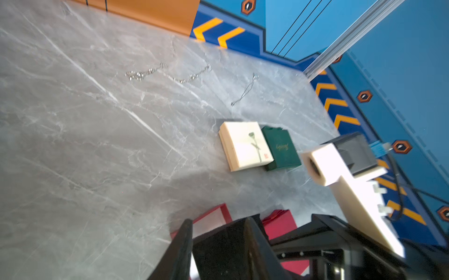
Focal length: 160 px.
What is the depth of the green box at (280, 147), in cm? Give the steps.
True span ≈ 9.3 cm
Endpoints: (278, 127), (283, 168)
Span in the image = sqrt((283 - 278)^2 + (168 - 127)^2) = 41 px
Distance from the camera = focal length * true span / span in the image = 160 * 9.3 / 41 = 36.3 cm
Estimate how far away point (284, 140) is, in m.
0.364
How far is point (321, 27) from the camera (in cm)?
56.8
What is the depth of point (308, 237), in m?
0.144
